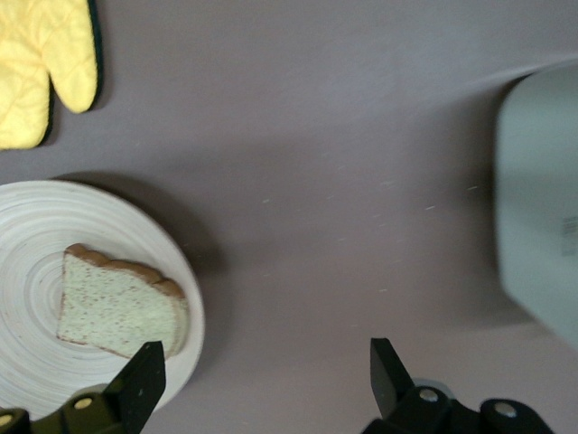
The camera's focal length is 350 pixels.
How far must the fingertips go to be at the plate at (47, 216)? No need to be exact. Reply in plain English.
About 13 inches from the plate at (47, 216).
